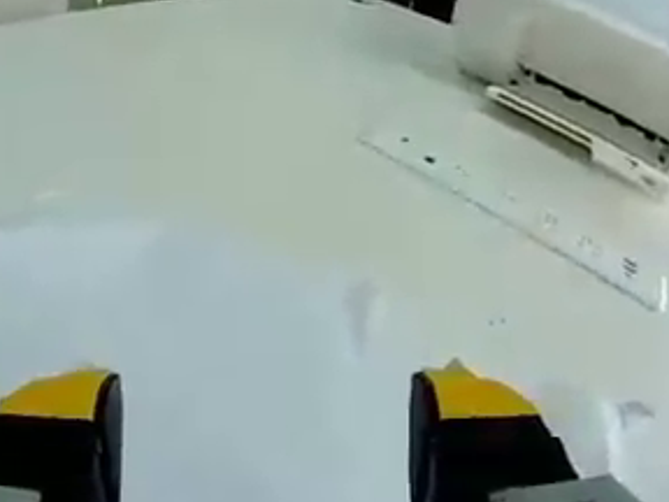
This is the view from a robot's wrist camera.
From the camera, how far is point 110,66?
Approx. 42.3 cm
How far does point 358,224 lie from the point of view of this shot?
Approx. 31.9 cm
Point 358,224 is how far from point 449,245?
Approx. 6.3 cm
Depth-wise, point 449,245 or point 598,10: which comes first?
Point 449,245
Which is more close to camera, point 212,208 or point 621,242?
Point 212,208
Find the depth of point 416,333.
Approx. 25.5 cm
